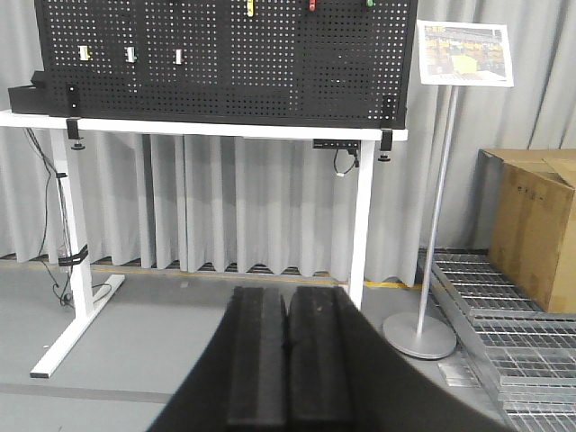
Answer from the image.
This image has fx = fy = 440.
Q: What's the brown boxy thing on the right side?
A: It's a cardboard box.
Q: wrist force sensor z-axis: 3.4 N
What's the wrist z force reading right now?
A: The wrist z force reads 3.4 N.
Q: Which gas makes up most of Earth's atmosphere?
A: Nitrogen
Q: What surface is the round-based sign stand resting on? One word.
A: Floor
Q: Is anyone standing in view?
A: No, nobody's there.
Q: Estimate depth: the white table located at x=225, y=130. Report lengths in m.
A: Approximately 1.24 m
